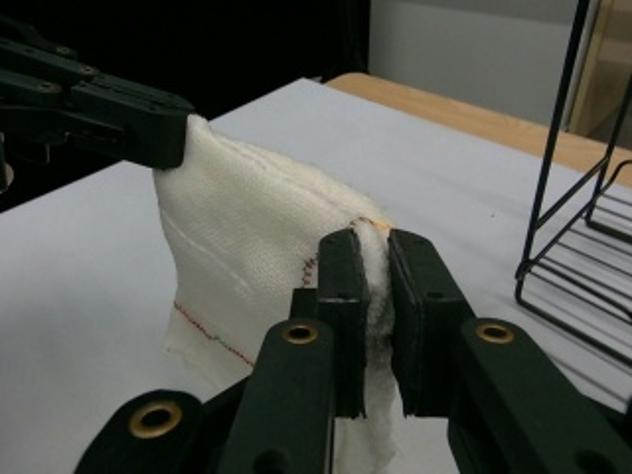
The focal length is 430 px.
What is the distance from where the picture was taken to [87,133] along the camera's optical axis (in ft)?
0.529

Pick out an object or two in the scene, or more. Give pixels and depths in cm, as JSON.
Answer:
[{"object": "fabric", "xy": [247, 241], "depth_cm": 15.0}]

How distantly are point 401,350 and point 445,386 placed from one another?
0.011m

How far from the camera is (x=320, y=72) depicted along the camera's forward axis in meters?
1.715

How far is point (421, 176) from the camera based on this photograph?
41.5cm

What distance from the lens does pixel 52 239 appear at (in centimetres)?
42.3

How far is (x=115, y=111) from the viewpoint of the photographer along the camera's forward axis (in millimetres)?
159

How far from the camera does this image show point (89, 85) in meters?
0.161

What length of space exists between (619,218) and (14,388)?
1.530ft

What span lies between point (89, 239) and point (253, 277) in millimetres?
328

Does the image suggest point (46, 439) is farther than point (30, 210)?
No

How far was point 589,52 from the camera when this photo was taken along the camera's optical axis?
1236 mm

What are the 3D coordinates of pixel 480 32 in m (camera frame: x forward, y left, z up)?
(1.424, -0.560, 0.694)

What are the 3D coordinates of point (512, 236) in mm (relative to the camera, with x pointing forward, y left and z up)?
(338, -158, 1)

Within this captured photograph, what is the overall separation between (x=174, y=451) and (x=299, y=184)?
0.093 meters

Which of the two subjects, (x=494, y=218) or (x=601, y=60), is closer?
(x=494, y=218)

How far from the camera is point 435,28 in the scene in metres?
1.543

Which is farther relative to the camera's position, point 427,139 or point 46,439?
point 427,139
